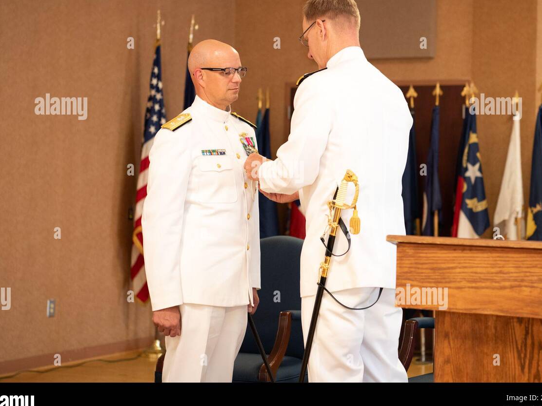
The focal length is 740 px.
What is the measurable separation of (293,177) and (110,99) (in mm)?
3970

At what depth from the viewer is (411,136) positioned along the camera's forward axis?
6.58m

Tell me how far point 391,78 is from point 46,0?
3.18 metres

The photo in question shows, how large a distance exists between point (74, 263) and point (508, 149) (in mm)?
3675

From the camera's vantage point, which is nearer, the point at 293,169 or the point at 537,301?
the point at 537,301

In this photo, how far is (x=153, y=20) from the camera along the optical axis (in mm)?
6364

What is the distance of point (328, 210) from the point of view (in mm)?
2220

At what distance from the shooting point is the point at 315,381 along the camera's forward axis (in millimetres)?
2168

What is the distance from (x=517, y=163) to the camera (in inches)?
240

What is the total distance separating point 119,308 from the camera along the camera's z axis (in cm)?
605

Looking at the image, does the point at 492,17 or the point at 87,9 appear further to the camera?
the point at 492,17

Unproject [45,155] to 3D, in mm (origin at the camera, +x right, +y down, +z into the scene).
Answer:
(-1573, -334, 5186)

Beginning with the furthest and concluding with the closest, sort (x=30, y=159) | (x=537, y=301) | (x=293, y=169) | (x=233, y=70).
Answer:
(x=30, y=159) → (x=233, y=70) → (x=293, y=169) → (x=537, y=301)

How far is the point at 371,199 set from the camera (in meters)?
2.20

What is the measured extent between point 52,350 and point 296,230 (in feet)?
7.95

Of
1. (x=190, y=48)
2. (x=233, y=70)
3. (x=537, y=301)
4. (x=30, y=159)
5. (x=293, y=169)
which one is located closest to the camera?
(x=537, y=301)

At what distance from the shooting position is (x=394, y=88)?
2.35 metres

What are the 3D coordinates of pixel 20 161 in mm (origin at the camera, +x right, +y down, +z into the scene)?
(-1674, -278, 4973)

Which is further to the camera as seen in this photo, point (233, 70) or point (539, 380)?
point (233, 70)

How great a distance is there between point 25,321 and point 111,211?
1.17 metres

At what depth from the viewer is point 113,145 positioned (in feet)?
19.3

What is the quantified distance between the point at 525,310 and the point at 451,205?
504cm

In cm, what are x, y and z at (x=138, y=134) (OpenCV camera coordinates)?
(-111, -57, 619)
